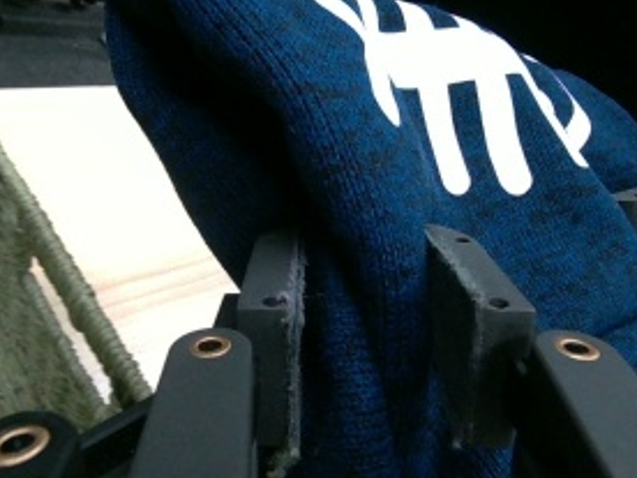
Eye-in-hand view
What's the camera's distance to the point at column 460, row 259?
0.085 meters
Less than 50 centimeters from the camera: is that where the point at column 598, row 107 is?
Yes
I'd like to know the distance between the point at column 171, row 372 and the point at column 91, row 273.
0.302 meters
